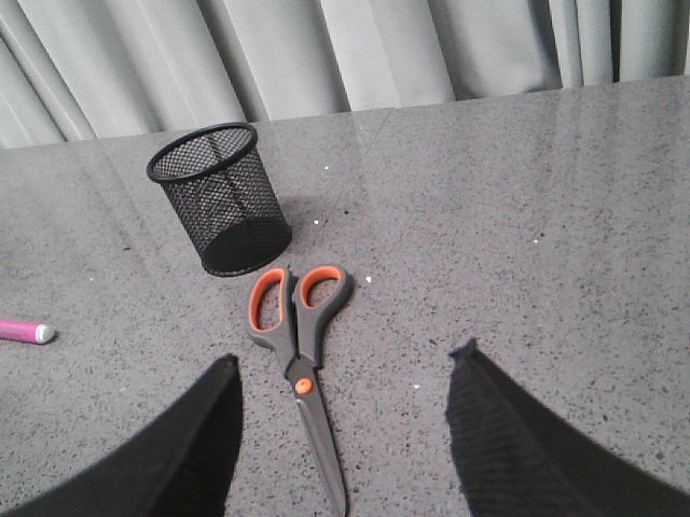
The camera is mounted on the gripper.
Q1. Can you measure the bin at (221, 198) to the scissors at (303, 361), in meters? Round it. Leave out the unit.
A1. 0.15

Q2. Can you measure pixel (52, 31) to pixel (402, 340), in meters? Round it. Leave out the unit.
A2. 0.67

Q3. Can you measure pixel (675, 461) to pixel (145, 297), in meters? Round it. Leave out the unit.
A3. 0.38

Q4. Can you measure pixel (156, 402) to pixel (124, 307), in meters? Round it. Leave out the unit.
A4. 0.12

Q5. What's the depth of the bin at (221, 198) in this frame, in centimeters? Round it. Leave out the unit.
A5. 40

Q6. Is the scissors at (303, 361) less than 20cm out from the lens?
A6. no

